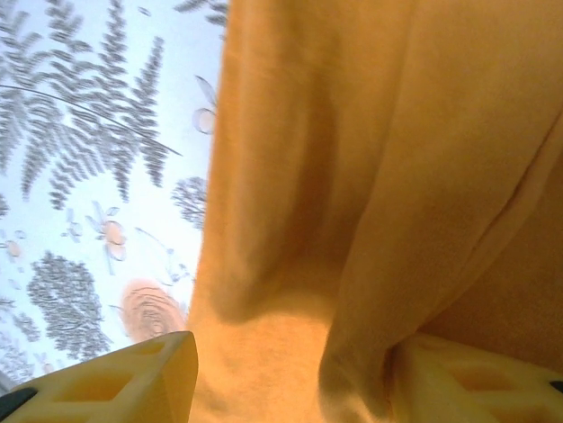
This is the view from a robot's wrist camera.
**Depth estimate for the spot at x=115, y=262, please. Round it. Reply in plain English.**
Depth: 15 cm.

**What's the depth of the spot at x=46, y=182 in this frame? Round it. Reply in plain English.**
The depth is 16 cm.

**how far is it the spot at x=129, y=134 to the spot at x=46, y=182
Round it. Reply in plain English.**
~6 cm

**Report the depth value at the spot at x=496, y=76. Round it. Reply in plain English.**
I'd estimate 7 cm.

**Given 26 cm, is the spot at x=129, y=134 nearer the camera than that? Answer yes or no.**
yes

